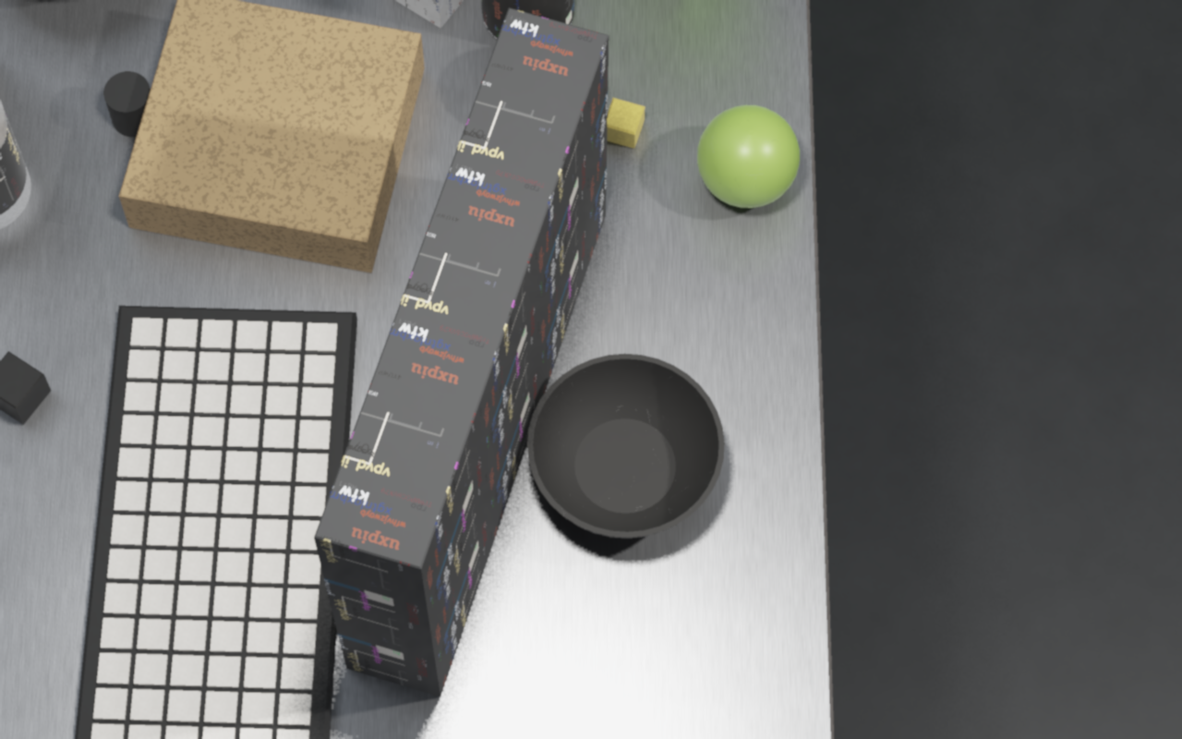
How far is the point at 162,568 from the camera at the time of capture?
5.026 ft

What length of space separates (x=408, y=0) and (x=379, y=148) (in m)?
0.115

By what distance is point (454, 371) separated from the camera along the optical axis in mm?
1373

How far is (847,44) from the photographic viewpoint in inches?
99.02

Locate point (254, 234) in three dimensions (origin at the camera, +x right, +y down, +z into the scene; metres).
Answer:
(-0.184, -0.074, 1.601)

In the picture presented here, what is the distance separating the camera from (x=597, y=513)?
1.555 meters

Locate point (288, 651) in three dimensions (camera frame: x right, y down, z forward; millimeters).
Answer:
(-157, 146, 1514)

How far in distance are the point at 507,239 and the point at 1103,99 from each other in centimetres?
120.7

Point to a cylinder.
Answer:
(126, 101)

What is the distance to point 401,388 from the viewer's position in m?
1.369

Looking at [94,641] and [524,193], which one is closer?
[524,193]

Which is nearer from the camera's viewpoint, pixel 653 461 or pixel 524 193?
pixel 524 193

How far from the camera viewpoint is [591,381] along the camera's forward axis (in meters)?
1.567

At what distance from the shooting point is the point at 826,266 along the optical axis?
2433 millimetres

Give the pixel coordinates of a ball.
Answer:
(748, 156)

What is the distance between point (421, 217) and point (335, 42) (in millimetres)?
109

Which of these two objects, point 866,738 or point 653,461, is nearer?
point 653,461

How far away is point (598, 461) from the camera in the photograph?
1570 millimetres

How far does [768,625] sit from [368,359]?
0.263 metres
